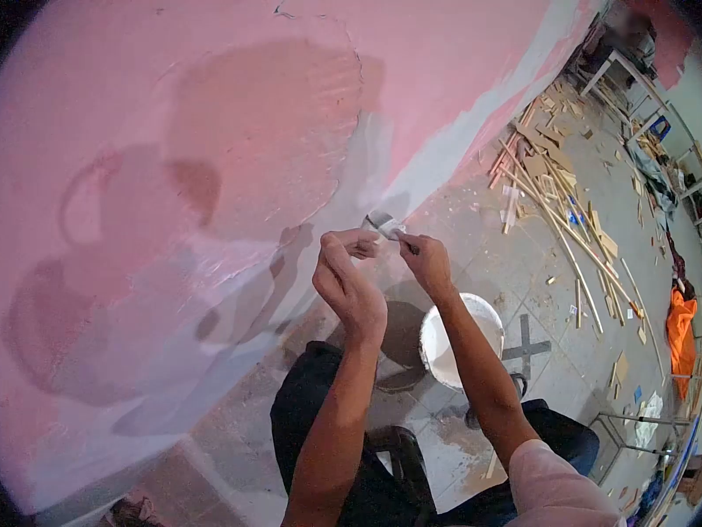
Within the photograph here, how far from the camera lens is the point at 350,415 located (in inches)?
11.39

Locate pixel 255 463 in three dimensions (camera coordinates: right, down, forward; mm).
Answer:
(-391, 785, 802)

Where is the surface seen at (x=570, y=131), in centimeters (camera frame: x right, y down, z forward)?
(164.1, -102.5, 134.2)

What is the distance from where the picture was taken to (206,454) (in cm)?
74.0

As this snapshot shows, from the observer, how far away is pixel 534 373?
90.3 cm

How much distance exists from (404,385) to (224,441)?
73.7cm

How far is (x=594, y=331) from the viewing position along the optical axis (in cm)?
93.0

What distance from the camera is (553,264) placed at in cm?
105.6

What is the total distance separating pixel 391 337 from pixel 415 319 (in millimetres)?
108

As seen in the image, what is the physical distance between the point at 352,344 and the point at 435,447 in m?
0.854

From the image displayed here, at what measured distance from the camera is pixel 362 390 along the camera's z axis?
11.73 inches

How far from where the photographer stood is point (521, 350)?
3.075ft

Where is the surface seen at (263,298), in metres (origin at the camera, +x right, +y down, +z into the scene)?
(-0.163, 0.065, 0.482)

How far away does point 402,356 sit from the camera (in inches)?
36.29

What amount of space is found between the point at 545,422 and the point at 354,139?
816 millimetres

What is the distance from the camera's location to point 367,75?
8.81 inches
